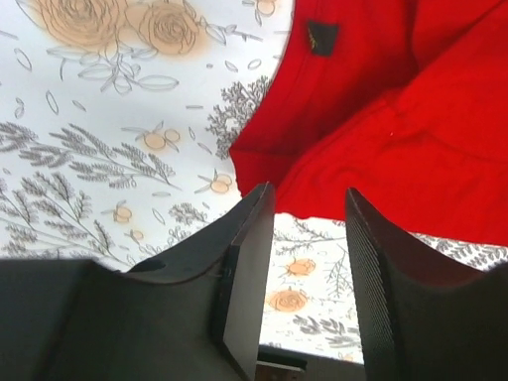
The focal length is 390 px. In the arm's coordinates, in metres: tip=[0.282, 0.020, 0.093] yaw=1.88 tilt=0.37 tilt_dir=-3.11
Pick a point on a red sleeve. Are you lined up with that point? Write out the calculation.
Red sleeve: at (506, 147)
Where the gripper would land: (293, 110)
Error right in the image ≈ 0.129 m
Error up in the image ≈ -0.029 m
Image right, in the arm's axes = (cos(yaw), sin(yaw)) = (cos(1.88), sin(1.88)) = (-0.304, 0.953)
Image up, in the arm's axes = (-sin(yaw), cos(yaw)) = (-0.953, -0.304)
Move = error right × image right + error up × image up = 0.129 × (-0.304, 0.953) + (-0.029) × (-0.953, -0.304) = (-0.012, 0.132) m
Target = tip + move = (0.282, 0.020) + (-0.012, 0.132) = (0.270, 0.152) m
Length of the move = √((-0.012)² + 0.132²) = 0.133 m
Lined up (within 0.02 m)? 0.133 ≥ 0.02, so no
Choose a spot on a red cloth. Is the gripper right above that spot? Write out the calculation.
Red cloth: at (470, 100)
Where the gripper would land: (293, 110)
Error right in the image ≈ 0.097 m
Error up in the image ≈ 0.006 m
Image right, in the arm's axes = (cos(yaw), sin(yaw)) = (cos(1.88), sin(1.88)) = (-0.304, 0.953)
Image up, in the arm's axes = (-sin(yaw), cos(yaw)) = (-0.953, -0.304)
Move = error right × image right + error up × image up = 0.097 × (-0.304, 0.953) + 0.006 × (-0.953, -0.304) = (-0.035, 0.091) m
Target = tip + move = (0.282, 0.020) + (-0.035, 0.091) = (0.247, 0.111) m
Length of the move = √((-0.035)² + 0.091²) = 0.097 m
Lined up (within 0.02 m)? 0.097 ≥ 0.02, so no
